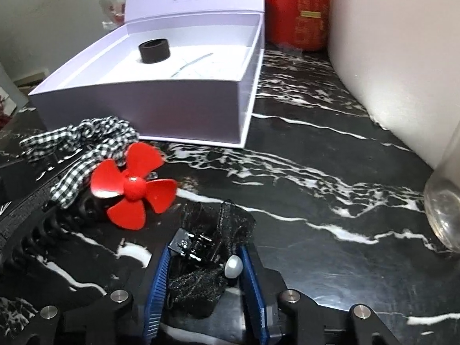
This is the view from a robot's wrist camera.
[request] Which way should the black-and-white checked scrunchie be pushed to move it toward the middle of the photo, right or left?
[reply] right
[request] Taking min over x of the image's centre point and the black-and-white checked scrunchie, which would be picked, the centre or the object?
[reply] the object
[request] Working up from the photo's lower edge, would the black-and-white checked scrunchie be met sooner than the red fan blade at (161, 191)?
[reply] no
